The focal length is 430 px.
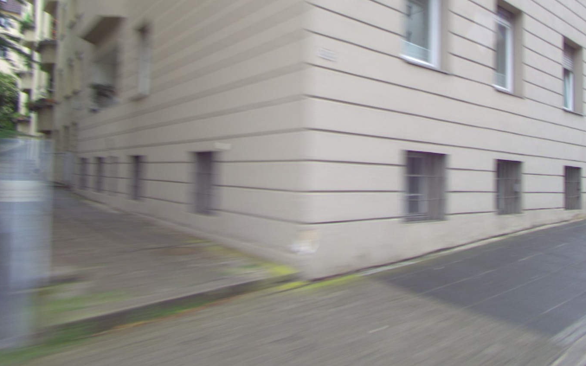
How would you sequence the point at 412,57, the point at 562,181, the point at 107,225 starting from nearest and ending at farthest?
the point at 412,57
the point at 107,225
the point at 562,181

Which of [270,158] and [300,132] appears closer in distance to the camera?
[300,132]

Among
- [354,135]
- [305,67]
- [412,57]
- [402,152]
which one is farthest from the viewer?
[412,57]

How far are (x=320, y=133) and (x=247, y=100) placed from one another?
4.44 ft

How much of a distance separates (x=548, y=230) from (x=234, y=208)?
18.6ft

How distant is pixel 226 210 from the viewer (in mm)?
6063

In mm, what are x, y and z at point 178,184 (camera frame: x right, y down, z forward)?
(-1931, 25, 7358)

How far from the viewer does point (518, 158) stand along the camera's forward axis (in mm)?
7663

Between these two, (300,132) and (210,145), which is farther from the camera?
(210,145)

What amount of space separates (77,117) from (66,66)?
6.91 meters

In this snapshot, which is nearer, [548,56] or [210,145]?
[210,145]

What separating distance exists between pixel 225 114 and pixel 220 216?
1.39 meters

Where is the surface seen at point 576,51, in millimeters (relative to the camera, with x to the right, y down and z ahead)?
(6696, -2989, 9729)

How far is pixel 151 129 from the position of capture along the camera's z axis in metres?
8.56

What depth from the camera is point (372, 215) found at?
11673 millimetres

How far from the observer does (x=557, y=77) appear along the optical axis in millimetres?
8553

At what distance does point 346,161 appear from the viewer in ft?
16.4

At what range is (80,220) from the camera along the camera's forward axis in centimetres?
885

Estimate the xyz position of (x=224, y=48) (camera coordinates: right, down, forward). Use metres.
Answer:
(-1.00, -1.89, 6.19)

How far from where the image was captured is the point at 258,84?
5.43 metres

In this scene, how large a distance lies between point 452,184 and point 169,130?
4.91 meters

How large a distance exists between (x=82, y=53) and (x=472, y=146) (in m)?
12.5

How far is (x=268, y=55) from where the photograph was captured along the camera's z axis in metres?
5.28
